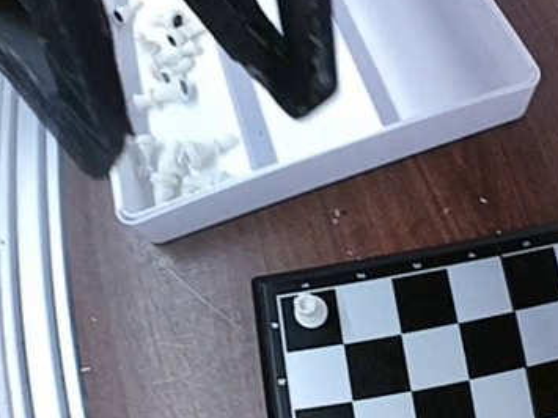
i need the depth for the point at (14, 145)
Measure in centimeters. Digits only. 39.5
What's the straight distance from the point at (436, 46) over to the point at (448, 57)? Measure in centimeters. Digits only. 1.3
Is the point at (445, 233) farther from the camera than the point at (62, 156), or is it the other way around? point at (62, 156)
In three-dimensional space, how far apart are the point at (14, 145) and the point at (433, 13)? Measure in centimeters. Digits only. 33.9
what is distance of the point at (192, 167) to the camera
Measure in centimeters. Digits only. 34.6
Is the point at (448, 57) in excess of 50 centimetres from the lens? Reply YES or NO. NO.
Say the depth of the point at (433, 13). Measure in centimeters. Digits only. 36.0
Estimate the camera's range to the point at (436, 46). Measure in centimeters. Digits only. 35.0
